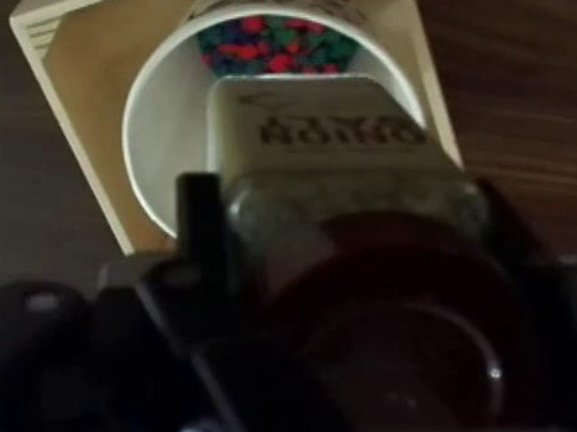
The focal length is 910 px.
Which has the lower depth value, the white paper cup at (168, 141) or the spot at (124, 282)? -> the spot at (124, 282)
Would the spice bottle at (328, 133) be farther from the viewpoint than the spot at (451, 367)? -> yes
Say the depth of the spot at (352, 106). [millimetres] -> 182 mm
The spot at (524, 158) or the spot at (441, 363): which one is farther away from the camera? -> the spot at (524, 158)
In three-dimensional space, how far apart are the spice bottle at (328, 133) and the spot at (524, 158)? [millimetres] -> 248 mm
